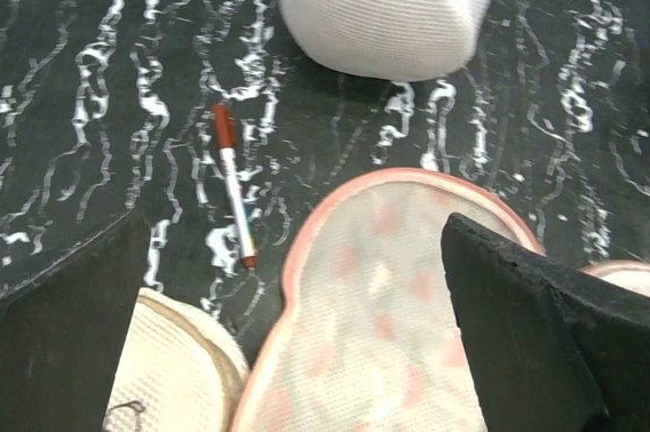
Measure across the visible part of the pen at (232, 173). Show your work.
Real span ≈ 14.0 cm
Edges: (220, 105), (249, 268)
Span in pixels = √((249 - 220)² + (268 - 105)²) = 166 px
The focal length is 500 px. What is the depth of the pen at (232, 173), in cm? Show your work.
Depth = focal length · real span / span in pixels = 500 · 14.0 / 166 = 42.2 cm
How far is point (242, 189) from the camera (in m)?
0.41
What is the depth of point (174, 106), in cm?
43.2
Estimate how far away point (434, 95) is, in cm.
45.4
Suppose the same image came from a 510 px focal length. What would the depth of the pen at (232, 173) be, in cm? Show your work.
Depth = focal length · real span / span in pixels = 510 · 14.0 / 166 = 43.0 cm
